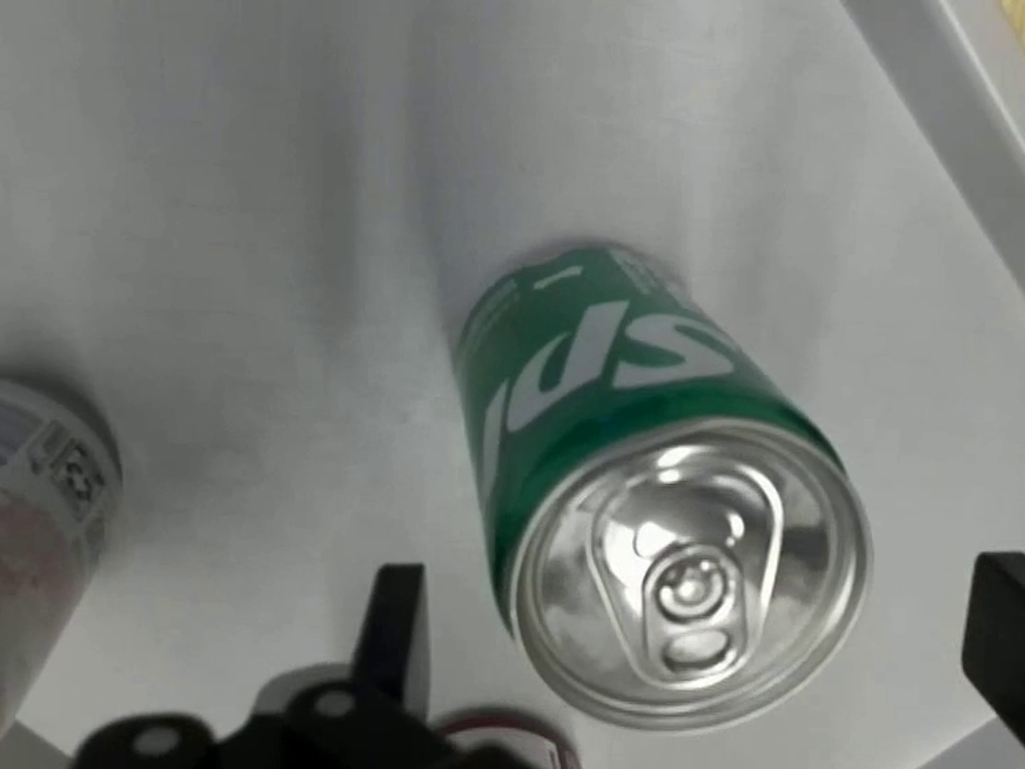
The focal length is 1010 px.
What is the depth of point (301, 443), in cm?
24.1
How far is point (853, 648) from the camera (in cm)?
28.0
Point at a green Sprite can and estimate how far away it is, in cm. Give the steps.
Position in the image: (674, 525)
Edge pixels: (506, 619), (763, 373)
Span in the image = √((763 - 506)² + (619 - 373)²) = 356 px
Actual span ≈ 5.4 cm
Depth = focal length · actual span / span in the image = 1010 · 5.4 / 356 = 15.3 cm
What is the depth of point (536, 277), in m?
0.211
